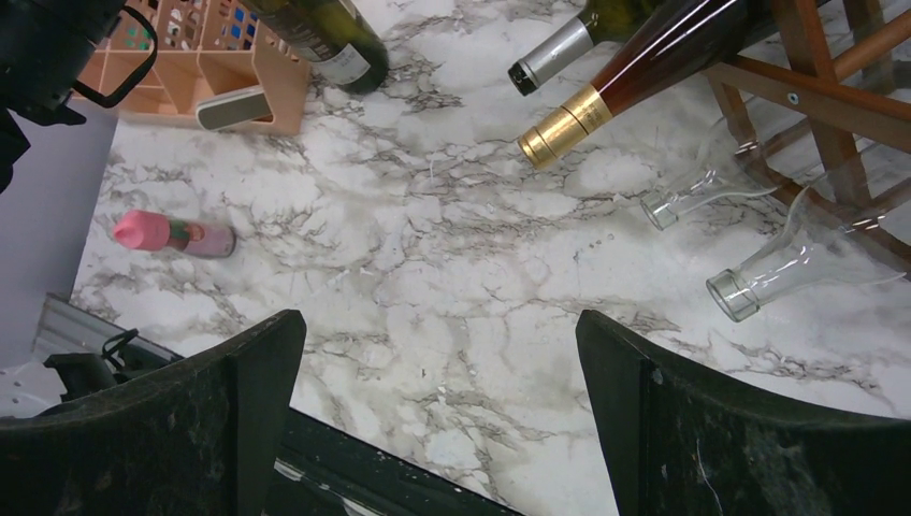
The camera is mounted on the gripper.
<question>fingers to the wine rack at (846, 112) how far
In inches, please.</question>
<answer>9.0 inches.</answer>
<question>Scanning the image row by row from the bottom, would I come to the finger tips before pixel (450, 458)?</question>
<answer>No.</answer>
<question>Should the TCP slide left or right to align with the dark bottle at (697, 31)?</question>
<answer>Right.</answer>
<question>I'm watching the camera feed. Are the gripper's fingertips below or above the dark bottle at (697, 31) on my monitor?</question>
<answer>Below.</answer>
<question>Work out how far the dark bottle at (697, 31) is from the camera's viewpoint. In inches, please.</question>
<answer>10.9 inches.</answer>
